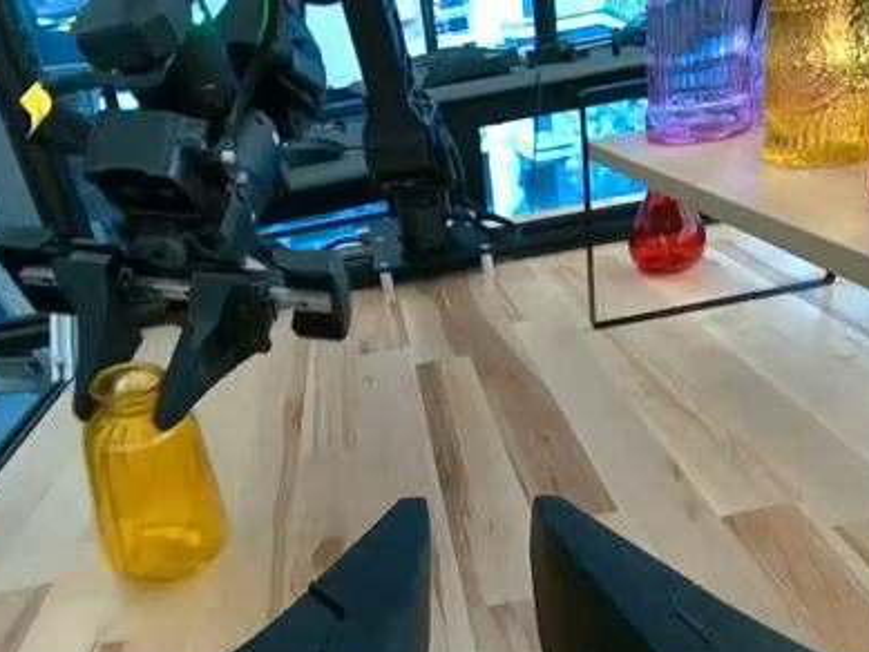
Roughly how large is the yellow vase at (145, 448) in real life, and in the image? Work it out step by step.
Real size ~ 11.1 cm
Edge pixels: (127, 365), (174, 577)
Apparent size = sqrt((174 - 127)**2 + (577 - 365)**2) = 217 px
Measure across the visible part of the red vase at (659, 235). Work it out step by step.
Real size ~ 6.7 cm
Edge pixels: (632, 226), (702, 250)
Apparent size = sqrt((702 - 632)**2 + (250 - 226)**2) = 74 px
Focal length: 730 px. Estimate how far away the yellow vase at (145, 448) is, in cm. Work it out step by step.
Distance from the camera = focal length * real size / apparent size = 730 * 11.1 / 217 = 37.3 cm
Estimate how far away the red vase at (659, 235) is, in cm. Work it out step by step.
Distance from the camera = focal length * real size / apparent size = 730 * 6.7 / 74 = 66.1 cm
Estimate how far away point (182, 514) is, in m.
0.358
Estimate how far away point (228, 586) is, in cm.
37.7
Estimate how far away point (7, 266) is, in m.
0.375
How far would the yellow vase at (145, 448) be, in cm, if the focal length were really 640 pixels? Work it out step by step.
Distance from the camera = focal length * real size / apparent size = 640 * 11.1 / 217 = 32.7 cm
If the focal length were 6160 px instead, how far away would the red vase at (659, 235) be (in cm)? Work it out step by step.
Distance from the camera = focal length * real size / apparent size = 6160 * 6.7 / 74 = 557.7 cm
